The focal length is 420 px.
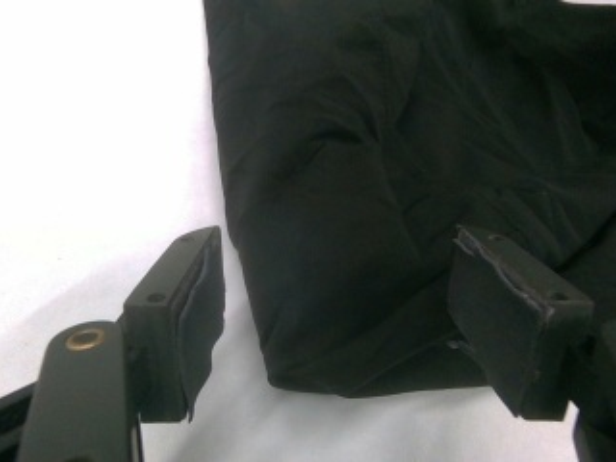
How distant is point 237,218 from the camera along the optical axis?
0.12 m

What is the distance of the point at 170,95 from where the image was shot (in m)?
0.18

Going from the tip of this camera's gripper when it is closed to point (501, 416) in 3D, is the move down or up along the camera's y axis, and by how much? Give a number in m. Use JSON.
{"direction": "down", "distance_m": 0.051}

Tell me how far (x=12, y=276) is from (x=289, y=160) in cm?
9.3

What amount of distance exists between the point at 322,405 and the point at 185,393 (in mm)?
64

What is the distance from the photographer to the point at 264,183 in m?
0.13

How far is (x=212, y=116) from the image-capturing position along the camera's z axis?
0.577 ft

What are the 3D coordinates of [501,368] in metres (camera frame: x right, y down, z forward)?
(0.035, 0.025, 0.077)

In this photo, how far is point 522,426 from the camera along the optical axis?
132 mm

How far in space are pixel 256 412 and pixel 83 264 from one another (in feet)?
0.23

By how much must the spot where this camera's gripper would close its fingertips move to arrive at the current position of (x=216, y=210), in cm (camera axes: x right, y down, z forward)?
(-4.0, -1.5, 3.8)

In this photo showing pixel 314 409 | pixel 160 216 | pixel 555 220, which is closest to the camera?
pixel 314 409

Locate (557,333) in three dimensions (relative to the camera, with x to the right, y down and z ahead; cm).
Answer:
(4.0, 1.6, 6.7)

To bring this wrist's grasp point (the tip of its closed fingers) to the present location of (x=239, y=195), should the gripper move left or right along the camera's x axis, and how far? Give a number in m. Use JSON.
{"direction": "left", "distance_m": 0.027}

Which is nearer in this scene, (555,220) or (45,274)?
(45,274)

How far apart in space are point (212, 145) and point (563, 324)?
137 mm

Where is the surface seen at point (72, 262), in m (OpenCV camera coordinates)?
(-0.075, 0.010, 0.130)

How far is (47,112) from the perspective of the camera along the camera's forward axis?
0.16m

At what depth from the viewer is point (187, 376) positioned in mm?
71

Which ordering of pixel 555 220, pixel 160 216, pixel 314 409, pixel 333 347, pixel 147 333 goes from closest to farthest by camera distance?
pixel 147 333
pixel 333 347
pixel 314 409
pixel 160 216
pixel 555 220

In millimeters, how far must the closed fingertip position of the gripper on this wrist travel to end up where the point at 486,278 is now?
42

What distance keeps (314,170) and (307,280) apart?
0.147 ft

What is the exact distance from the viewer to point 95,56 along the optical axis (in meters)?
0.18

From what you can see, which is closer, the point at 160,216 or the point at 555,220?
the point at 160,216

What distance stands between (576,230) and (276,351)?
0.14 meters

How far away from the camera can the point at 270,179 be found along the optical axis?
132mm

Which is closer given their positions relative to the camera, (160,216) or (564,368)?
(564,368)
